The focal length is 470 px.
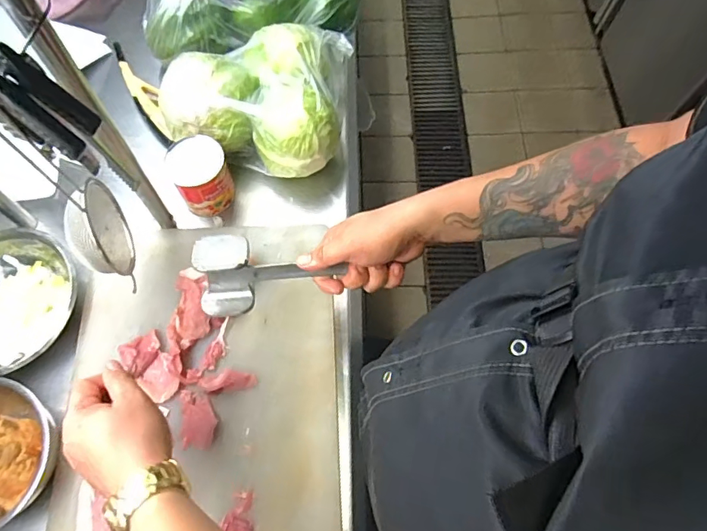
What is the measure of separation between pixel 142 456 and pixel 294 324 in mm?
294

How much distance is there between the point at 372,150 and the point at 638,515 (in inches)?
69.20

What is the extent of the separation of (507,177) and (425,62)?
181.5cm

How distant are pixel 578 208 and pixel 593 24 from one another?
2089 millimetres

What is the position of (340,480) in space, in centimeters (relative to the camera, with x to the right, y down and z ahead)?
(-1.8, 26.6, 58.6)

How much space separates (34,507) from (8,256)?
0.348m

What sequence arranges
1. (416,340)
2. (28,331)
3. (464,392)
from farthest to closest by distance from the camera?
(28,331), (416,340), (464,392)

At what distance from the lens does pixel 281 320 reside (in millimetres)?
648

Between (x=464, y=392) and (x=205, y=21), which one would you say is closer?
(x=464, y=392)

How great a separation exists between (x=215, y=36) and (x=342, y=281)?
0.491m

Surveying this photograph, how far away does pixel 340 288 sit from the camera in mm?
558

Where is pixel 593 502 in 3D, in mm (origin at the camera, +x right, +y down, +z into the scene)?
(88, 88, 185)

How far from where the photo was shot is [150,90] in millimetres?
800

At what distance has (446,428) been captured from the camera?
0.988ft

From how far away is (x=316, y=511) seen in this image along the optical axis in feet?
1.860

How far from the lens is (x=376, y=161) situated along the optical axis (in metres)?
1.841

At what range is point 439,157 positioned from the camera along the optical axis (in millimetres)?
1917

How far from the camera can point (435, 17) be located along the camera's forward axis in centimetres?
225.7

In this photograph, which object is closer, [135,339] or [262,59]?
[135,339]

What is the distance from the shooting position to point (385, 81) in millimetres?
2015

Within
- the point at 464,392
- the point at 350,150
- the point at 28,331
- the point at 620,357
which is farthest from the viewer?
the point at 350,150

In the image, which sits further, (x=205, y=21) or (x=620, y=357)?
(x=205, y=21)

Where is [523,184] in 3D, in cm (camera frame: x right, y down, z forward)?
(16.6, -8.0, 48.6)
